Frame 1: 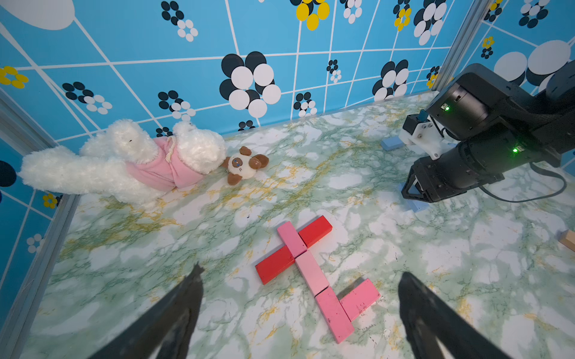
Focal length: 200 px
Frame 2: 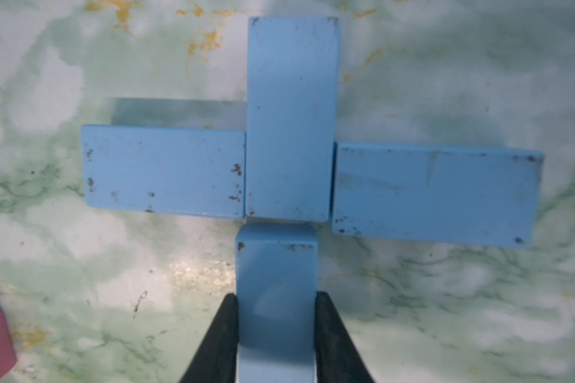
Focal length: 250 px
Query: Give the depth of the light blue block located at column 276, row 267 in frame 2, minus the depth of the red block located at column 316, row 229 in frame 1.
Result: -296 mm
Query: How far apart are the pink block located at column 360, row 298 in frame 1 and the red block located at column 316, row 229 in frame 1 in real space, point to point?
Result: about 123 mm
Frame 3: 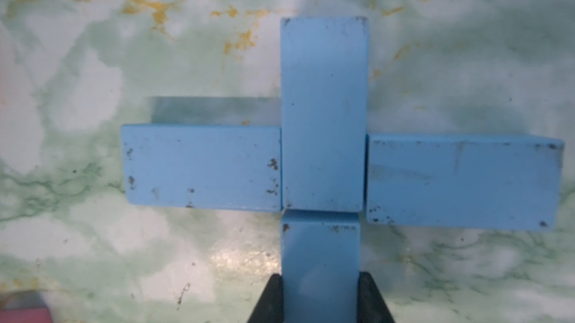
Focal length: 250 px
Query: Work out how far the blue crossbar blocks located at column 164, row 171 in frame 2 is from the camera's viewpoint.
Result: about 91 mm
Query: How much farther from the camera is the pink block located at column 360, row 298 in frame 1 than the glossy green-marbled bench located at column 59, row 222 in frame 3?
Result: 193 mm
